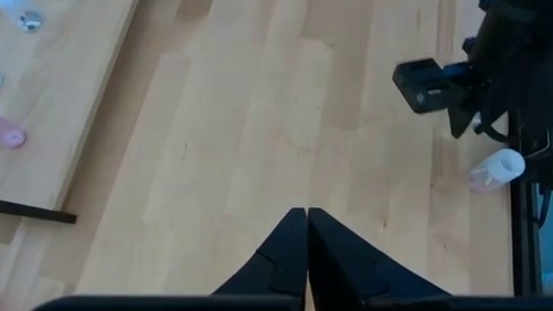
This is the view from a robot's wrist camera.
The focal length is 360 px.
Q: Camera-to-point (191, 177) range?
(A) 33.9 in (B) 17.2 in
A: (B)
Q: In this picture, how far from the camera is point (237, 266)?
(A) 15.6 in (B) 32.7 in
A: (A)
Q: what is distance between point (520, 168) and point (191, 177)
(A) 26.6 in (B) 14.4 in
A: (B)
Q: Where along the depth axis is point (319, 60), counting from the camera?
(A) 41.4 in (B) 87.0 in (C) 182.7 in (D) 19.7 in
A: (D)
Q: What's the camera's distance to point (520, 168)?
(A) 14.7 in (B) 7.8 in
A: (A)
